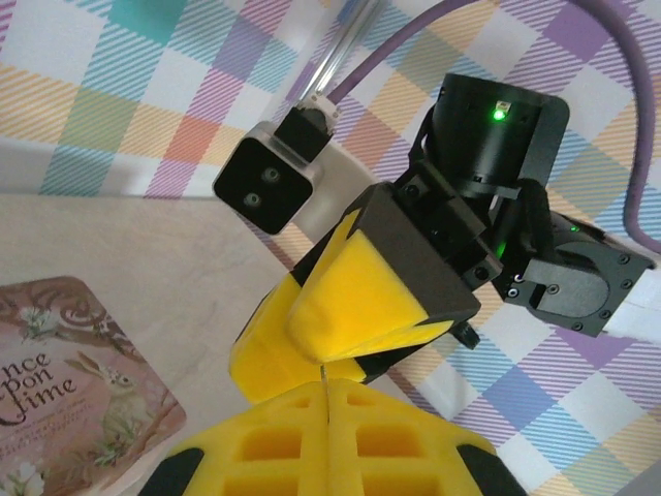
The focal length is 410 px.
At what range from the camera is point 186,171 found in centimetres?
75.6

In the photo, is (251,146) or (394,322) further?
(251,146)

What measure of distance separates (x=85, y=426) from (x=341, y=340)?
0.843 ft

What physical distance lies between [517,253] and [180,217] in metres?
0.628

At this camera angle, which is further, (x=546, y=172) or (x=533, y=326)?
(x=533, y=326)

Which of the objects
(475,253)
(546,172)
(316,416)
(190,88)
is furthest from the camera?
(190,88)

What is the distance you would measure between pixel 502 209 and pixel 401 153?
1.820 feet

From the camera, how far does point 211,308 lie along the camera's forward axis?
595 millimetres

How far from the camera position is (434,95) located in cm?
74.8

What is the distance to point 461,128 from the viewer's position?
21.8cm

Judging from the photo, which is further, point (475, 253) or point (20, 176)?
point (20, 176)

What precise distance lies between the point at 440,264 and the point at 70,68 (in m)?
0.533

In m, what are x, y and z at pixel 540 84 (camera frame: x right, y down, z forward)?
(0.359, -0.274, 0.667)

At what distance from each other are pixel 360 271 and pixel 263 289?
0.616 metres

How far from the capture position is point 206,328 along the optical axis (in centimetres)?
55.8

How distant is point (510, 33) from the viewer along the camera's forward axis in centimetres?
68.2

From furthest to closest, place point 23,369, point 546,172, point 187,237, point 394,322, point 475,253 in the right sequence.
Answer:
point 187,237 > point 23,369 > point 546,172 > point 475,253 > point 394,322

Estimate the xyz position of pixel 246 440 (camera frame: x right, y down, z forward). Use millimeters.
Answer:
(-13, 33, 69)

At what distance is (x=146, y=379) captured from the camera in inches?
13.25

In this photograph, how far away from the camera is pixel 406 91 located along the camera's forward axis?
2.528 feet

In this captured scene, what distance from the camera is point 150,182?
27.79 inches

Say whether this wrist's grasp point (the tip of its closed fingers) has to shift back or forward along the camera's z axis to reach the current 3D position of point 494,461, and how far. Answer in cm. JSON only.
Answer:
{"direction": "back", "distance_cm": 3.3}

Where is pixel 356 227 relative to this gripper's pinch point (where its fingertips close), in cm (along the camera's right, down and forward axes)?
(0.9, -4.2, 3.1)

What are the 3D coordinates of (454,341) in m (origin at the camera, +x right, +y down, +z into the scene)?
(0.246, 0.174, 0.765)

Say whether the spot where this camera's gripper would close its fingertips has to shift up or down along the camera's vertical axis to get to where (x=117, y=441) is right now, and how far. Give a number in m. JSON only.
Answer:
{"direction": "down", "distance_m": 0.101}

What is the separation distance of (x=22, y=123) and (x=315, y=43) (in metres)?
0.512

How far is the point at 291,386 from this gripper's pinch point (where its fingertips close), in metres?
0.056
